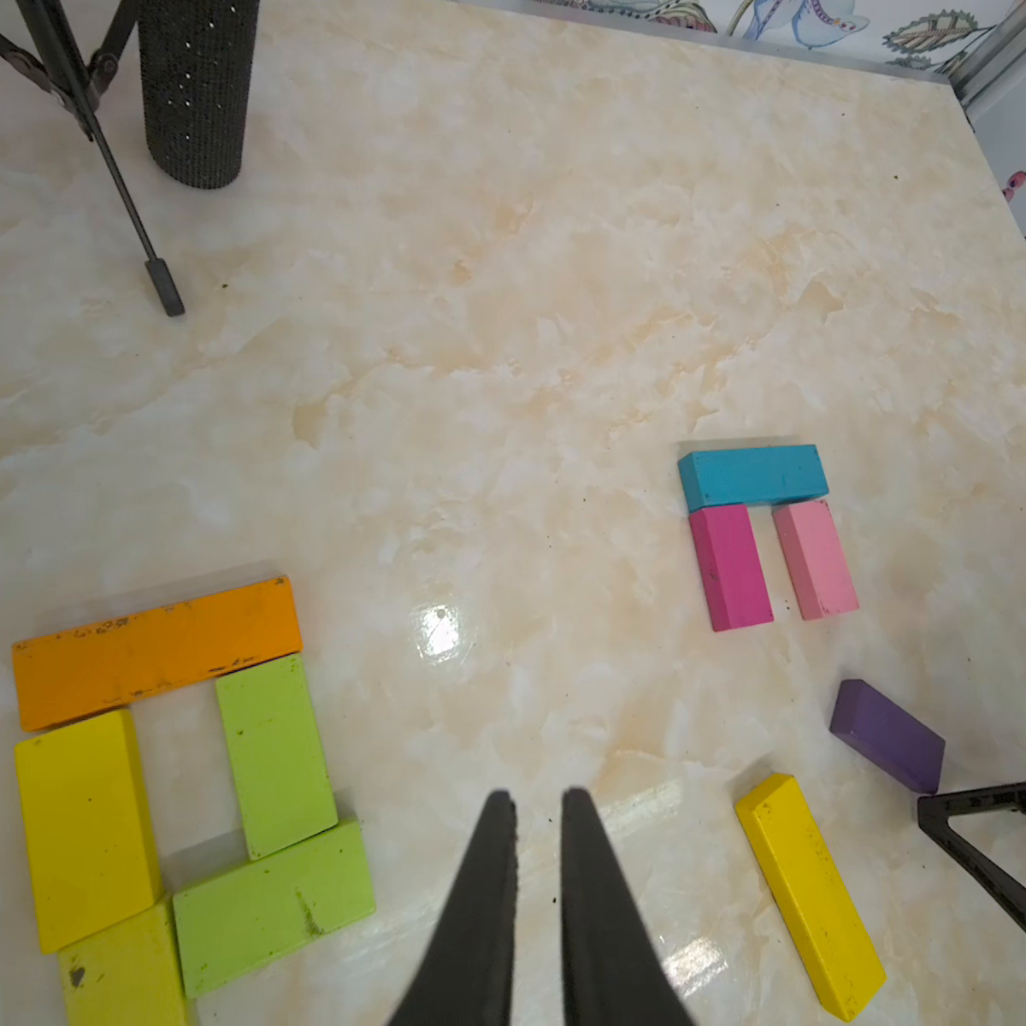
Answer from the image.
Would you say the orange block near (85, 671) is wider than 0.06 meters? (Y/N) N
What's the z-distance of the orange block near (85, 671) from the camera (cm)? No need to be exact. 20 centimeters
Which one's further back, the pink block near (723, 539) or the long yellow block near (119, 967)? the pink block
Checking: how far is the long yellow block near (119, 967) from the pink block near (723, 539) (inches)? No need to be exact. 11 inches
